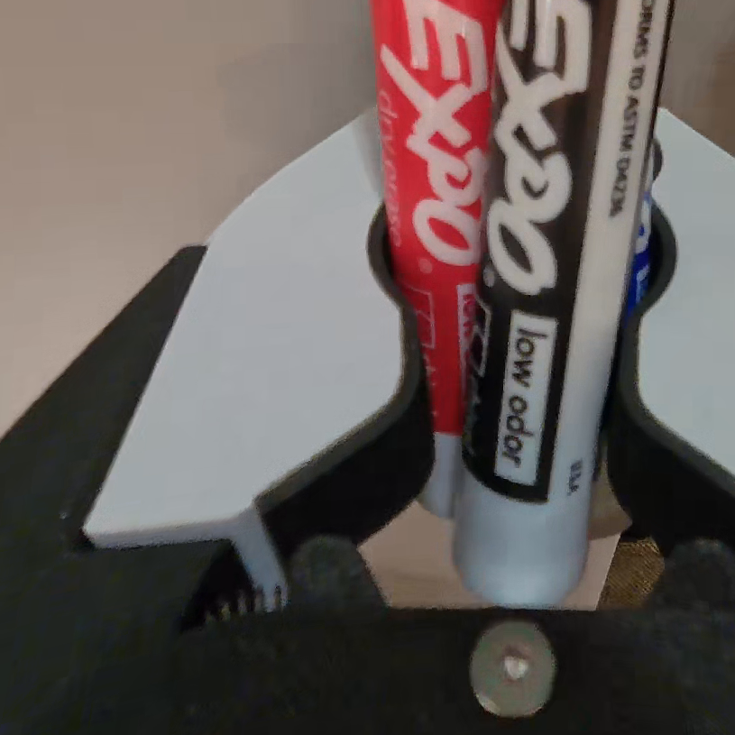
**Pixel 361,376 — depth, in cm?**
8.1

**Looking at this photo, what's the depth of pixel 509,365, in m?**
0.082

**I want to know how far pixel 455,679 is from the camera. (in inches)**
2.2

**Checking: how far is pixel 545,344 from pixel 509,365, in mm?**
5

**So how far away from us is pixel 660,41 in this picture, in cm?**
6.0

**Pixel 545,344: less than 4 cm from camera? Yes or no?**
No

